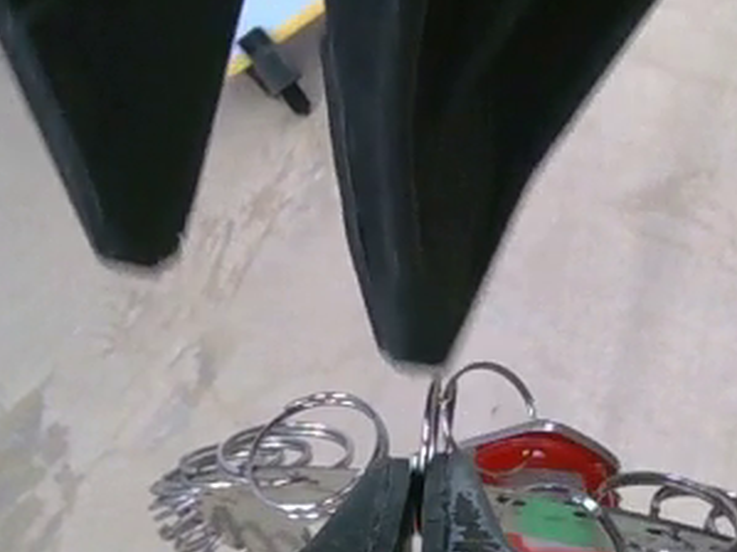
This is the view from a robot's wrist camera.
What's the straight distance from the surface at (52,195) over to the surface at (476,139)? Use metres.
It's about 0.442m.
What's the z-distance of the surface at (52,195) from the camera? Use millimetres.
Roughly 537mm.
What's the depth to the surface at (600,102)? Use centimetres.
39.8cm, roughly.
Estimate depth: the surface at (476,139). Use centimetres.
Around 12.8cm.
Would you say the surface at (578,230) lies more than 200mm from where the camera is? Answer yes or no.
Yes.
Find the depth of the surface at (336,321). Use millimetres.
Approximately 393mm.
